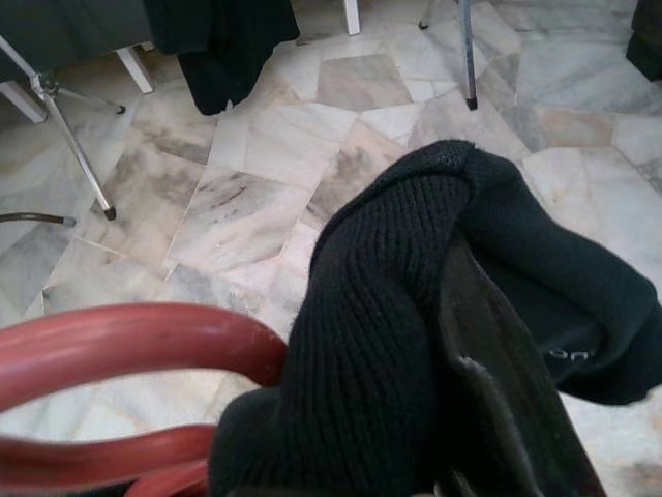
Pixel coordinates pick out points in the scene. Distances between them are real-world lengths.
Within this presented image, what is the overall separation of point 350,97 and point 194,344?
4.017 ft

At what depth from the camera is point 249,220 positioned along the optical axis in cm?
106.4

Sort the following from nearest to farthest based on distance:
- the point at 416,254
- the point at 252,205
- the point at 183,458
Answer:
the point at 416,254
the point at 183,458
the point at 252,205

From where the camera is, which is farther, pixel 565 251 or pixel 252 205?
pixel 252 205

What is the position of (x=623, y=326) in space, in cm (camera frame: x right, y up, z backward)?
(7.5, -2.1, -10.7)

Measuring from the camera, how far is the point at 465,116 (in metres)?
1.123

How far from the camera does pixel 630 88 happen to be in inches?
42.67

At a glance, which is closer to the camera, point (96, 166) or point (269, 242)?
point (269, 242)

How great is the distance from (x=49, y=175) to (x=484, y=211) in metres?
1.480

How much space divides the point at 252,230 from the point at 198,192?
21.2 cm

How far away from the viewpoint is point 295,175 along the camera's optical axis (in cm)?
110.7

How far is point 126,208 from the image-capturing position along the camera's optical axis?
1.143 meters

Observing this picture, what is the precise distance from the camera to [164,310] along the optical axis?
7.4cm

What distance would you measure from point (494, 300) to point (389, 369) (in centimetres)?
2.1

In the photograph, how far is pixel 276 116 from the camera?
3.984 feet

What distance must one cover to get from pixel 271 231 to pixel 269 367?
0.977m

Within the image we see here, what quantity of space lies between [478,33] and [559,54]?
24.1 centimetres

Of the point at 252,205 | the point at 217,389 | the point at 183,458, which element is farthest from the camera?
the point at 252,205

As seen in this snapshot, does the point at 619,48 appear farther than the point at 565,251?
Yes

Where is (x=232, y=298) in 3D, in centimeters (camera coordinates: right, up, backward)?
(-23.2, -12.5, -97.1)

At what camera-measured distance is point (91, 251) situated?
3.611 feet

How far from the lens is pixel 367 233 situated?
65 millimetres

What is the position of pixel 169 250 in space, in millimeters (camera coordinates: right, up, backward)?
(-414, -13, -1059)
